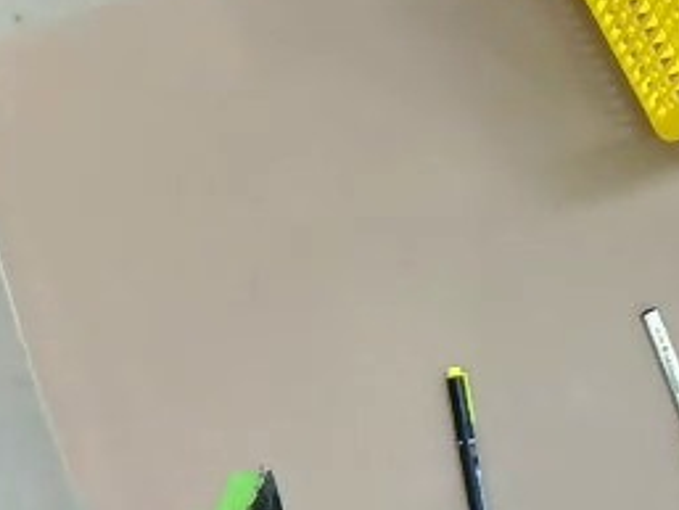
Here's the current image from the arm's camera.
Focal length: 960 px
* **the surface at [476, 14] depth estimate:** 26.9in.
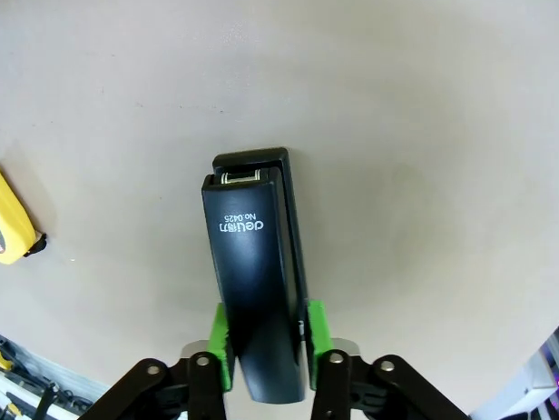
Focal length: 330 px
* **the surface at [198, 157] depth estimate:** 5.7in.
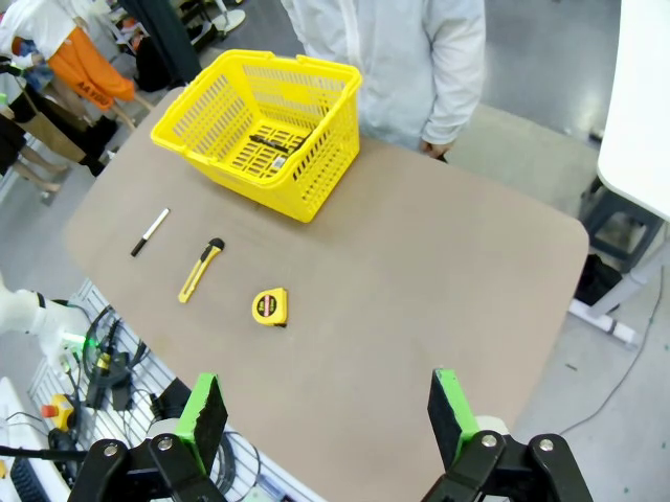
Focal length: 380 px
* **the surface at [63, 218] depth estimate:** 95.0in.
